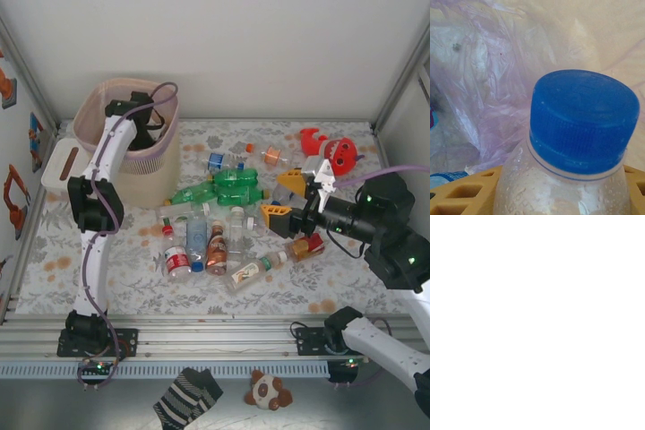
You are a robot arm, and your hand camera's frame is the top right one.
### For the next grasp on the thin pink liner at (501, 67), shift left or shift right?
left

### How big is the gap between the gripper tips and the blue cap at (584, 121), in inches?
2.2

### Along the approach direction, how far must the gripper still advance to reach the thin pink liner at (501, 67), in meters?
0.082

